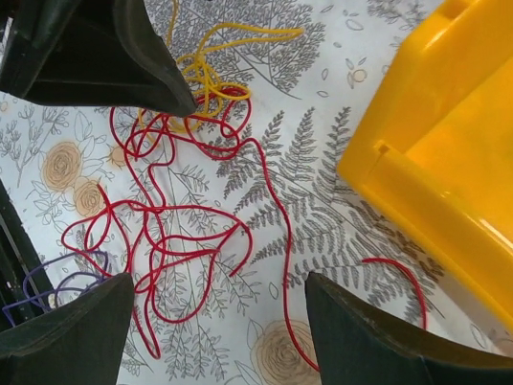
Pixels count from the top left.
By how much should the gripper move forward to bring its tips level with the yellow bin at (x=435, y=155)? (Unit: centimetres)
around 6.8cm
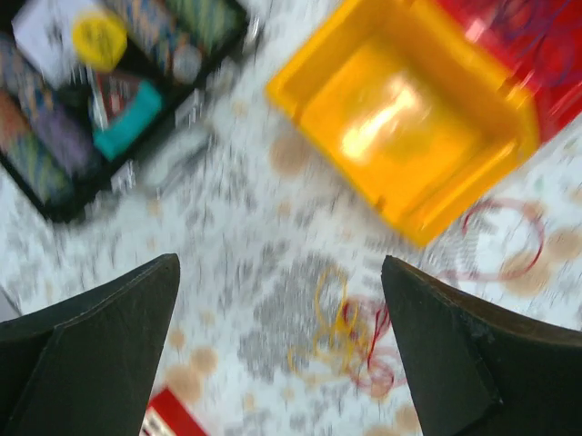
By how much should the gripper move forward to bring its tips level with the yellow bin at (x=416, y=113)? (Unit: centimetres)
around 19.4cm
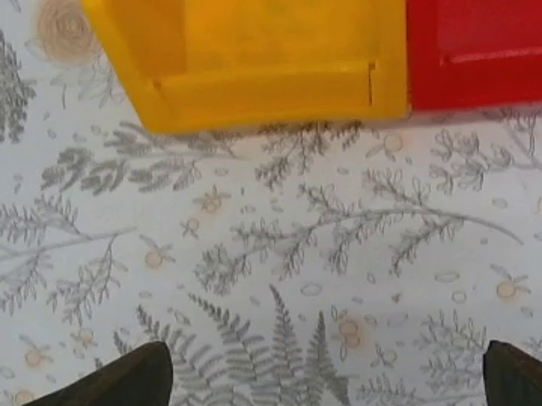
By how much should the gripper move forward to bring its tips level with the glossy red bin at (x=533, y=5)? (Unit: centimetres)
around 19.3cm
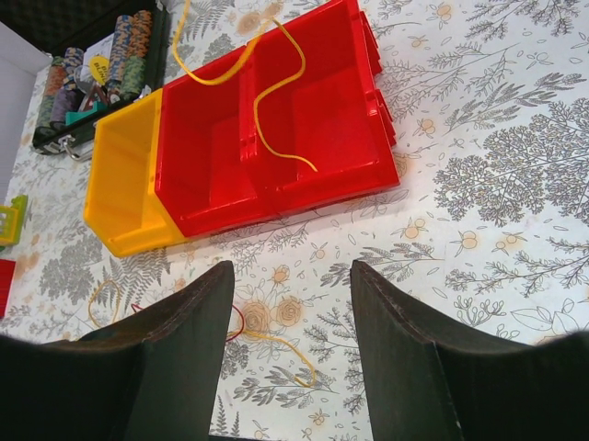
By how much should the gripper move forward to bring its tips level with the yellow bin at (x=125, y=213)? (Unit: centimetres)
around 23.6cm
